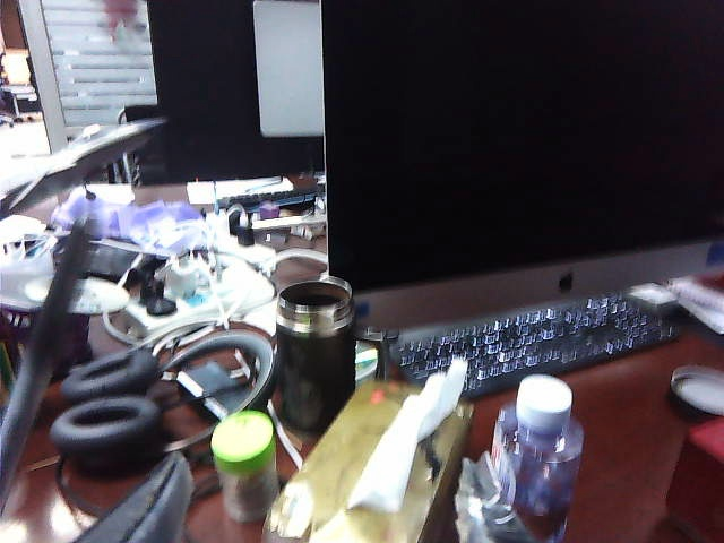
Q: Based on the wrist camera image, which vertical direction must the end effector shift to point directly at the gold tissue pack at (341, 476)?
down
